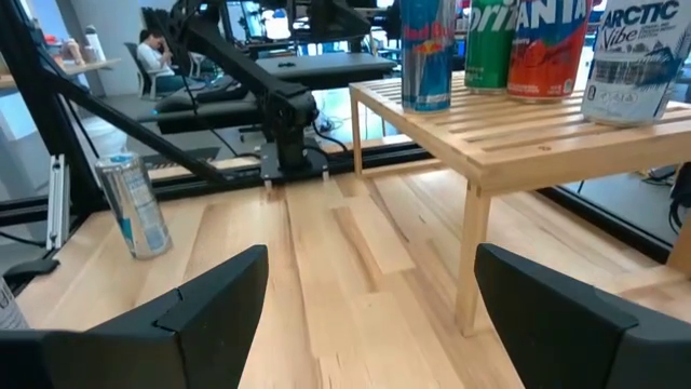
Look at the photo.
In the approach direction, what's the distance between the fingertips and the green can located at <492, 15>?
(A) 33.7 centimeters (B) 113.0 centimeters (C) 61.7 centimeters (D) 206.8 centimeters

(A)

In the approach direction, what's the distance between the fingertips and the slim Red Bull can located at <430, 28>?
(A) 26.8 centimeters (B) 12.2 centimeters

(A)

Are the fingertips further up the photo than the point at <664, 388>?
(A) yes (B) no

(A)

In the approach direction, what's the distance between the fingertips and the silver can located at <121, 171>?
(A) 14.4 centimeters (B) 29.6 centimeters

(B)

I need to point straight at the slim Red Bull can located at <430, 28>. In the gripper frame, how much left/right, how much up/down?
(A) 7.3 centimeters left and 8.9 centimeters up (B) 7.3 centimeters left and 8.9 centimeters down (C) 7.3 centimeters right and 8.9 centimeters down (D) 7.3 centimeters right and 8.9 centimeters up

(D)

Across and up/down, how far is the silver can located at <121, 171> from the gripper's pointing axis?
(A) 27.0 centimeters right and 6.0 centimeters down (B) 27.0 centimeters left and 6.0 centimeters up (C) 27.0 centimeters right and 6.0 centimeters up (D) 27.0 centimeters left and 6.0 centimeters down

(D)

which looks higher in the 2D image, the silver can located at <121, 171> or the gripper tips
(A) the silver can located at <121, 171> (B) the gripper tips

(A)

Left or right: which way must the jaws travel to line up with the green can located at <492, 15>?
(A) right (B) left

(A)

